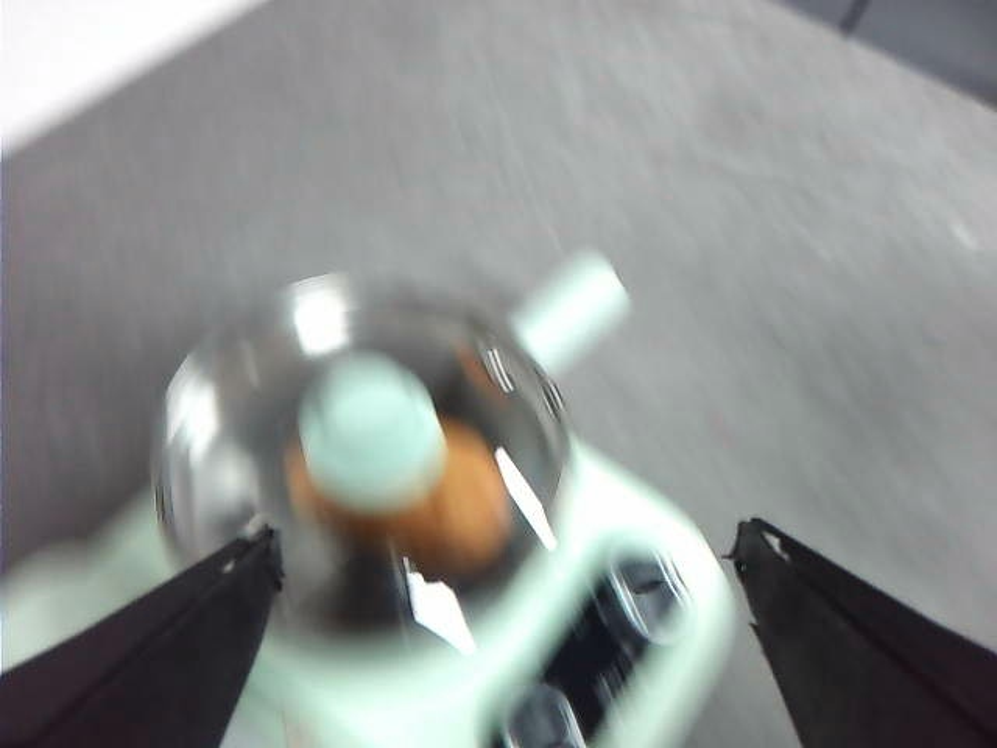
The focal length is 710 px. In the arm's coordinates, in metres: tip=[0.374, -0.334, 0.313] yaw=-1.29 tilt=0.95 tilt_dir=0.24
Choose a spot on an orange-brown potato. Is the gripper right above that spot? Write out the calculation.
Orange-brown potato: at (460, 511)
Where the gripper would land: (485, 729)
Error right in the image ≈ -0.012 m
Error up in the image ≈ 0.065 m
Image right, in the arm's axes = (cos(yaw), sin(yaw)) = (cos(-1.29), sin(-1.29)) = (0.277, -0.961)
Image up, in the arm's axes = (-sin(yaw), cos(yaw)) = (0.961, 0.277)
Move = error right × image right + error up × image up = -0.012 × (0.277, -0.961) + 0.065 × (0.961, 0.277) = (0.059, 0.030) m
Goal = tip + move = (0.374, -0.334) + (0.059, 0.030) = (0.433, -0.304) m
Length of the move = √(0.059² + 0.030²) = 0.066 m
Lined up (within 0.02 m)? 0.066 ≥ 0.02, so no
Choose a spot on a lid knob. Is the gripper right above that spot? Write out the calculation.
Lid knob: at (369, 432)
Where the gripper would land: (485, 729)
Error right in the image ≈ -0.043 m
Error up in the image ≈ 0.071 m
Image right, in the arm's axes = (cos(yaw), sin(yaw)) = (cos(-1.29), sin(-1.29)) = (0.277, -0.961)
Image up, in the arm's axes = (-sin(yaw), cos(yaw)) = (0.961, 0.277)
Move = error right × image right + error up × image up = -0.043 × (0.277, -0.961) + 0.071 × (0.961, 0.277) = (0.056, 0.061) m
Goal = tip + move = (0.374, -0.334) + (0.056, 0.061) = (0.430, -0.273) m
Length of the move = √(0.056² + 0.061²) = 0.083 m
Lined up (within 0.02 m)? 0.083 ≥ 0.02, so no
